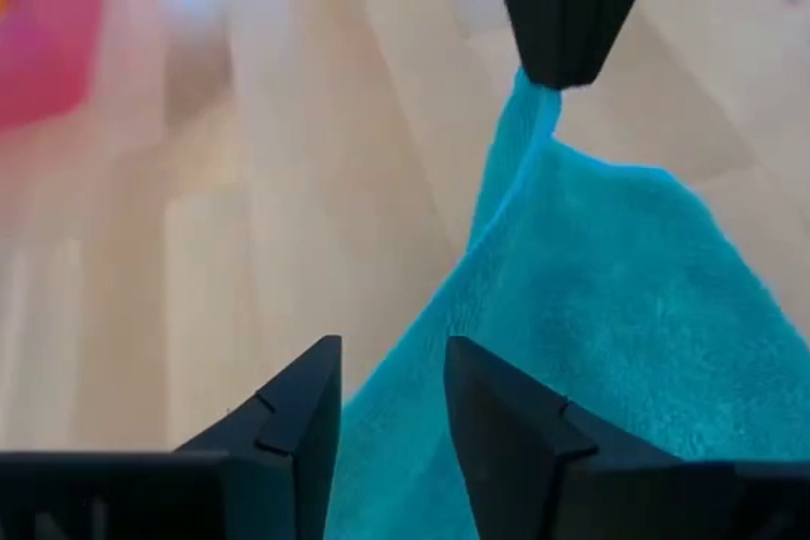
<question>Do I correct left or right to get aligned with the teal towel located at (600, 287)?
Options: left | right</question>
<answer>right</answer>
<question>how far forward must the claw go to be level with the teal towel
Options: 6.7 inches | 3.4 inches</question>
<answer>3.4 inches</answer>
